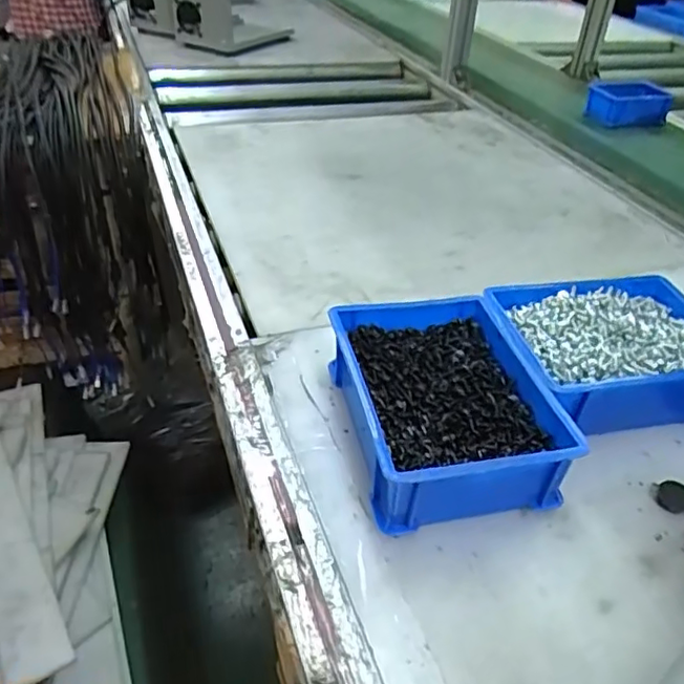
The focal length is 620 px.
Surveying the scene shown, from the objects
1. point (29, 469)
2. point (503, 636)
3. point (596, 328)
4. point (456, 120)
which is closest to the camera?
point (503, 636)

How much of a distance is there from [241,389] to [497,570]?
0.255 meters

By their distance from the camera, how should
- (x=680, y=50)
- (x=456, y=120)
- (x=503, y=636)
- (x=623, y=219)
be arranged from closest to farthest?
1. (x=503, y=636)
2. (x=623, y=219)
3. (x=456, y=120)
4. (x=680, y=50)

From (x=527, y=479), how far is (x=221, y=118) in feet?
3.040

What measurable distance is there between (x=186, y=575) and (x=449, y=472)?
1029 mm

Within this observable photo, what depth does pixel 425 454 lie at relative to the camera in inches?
16.69

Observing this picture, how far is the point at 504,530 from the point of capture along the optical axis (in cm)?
43.8

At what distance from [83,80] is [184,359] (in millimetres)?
582

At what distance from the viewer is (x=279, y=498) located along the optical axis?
0.447 metres

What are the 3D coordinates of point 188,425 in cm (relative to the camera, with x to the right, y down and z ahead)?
(-32.7, 17.8, 134.0)

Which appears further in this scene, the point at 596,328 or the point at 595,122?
the point at 595,122

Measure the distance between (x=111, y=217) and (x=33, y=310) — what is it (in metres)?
0.215

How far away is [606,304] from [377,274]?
0.863 ft

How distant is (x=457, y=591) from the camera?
399 millimetres

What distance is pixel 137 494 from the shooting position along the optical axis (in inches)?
52.68

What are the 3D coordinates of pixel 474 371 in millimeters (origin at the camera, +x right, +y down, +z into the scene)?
(110, 25, 512)

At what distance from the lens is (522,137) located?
1079 mm

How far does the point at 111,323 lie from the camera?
115.3 cm

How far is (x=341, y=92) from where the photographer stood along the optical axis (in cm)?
135.5

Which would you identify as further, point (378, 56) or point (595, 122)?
point (378, 56)

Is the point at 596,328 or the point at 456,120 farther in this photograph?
the point at 456,120

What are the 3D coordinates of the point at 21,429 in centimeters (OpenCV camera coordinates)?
(-54.7, 15.0, 108.1)

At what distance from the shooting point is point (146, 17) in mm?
1461
